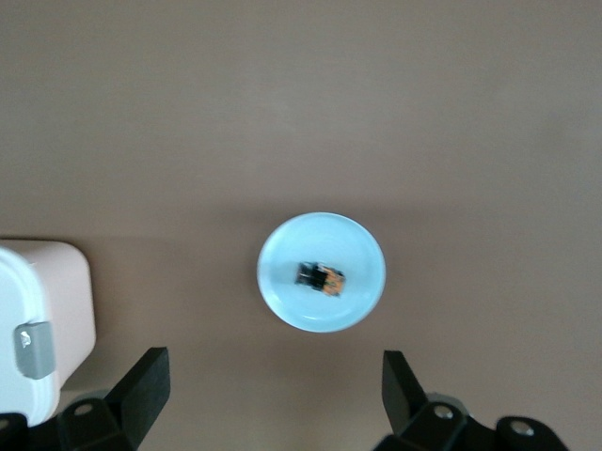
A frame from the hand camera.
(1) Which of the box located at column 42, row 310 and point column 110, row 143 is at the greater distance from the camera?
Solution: point column 110, row 143
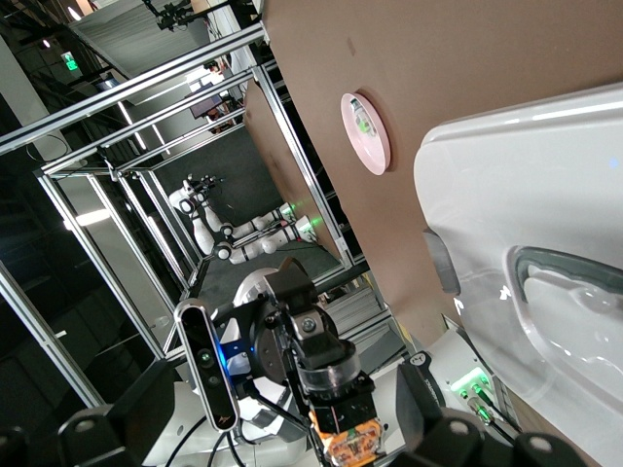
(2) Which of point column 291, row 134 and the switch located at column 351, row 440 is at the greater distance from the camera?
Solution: point column 291, row 134
